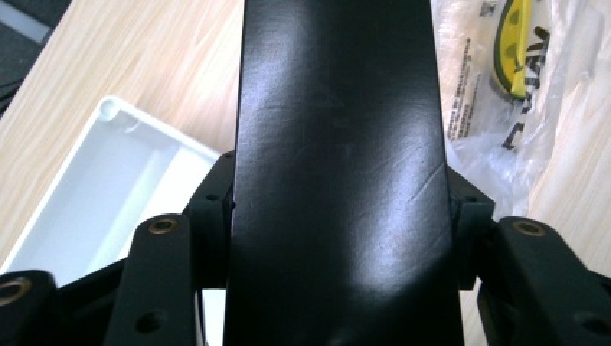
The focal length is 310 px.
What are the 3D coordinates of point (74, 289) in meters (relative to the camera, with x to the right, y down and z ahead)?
(-0.049, 0.024, 0.065)

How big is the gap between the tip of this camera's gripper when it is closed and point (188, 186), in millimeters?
230

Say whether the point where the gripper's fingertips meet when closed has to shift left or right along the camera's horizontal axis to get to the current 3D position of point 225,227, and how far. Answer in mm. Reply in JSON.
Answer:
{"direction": "left", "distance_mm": 30}

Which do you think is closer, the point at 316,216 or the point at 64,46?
the point at 316,216

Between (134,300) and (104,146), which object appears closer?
(134,300)

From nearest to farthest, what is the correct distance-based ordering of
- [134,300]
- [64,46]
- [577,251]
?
[134,300] < [577,251] < [64,46]

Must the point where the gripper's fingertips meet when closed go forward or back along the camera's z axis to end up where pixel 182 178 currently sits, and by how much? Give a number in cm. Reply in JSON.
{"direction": "forward", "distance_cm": 19.5}

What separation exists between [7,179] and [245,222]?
1.315 feet

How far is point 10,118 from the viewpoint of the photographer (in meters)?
0.344

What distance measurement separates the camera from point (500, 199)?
26.9 cm

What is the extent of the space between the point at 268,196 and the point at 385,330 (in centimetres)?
4.1

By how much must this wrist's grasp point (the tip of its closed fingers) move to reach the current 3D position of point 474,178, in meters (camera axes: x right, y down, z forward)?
(0.139, 0.002, 0.163)

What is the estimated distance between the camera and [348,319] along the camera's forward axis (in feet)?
0.231

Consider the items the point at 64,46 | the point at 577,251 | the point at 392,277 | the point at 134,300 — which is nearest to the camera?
the point at 134,300

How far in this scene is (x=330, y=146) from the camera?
8.0 centimetres

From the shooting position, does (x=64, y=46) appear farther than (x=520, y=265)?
Yes

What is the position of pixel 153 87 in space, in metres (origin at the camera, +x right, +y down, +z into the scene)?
(-0.159, -0.090, 0.326)

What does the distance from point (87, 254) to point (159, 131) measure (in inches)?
5.38

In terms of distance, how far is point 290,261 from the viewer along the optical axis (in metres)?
0.073

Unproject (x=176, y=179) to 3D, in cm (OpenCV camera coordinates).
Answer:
(-12.7, 0.6, 30.7)

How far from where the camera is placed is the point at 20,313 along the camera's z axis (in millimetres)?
52

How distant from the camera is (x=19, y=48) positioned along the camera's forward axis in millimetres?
1063

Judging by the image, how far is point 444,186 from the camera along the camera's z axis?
79mm

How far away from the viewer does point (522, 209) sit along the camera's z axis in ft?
0.870

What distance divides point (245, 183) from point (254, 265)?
0.065 ft

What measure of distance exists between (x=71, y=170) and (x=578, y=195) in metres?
0.412

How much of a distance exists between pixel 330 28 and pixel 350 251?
6.2cm
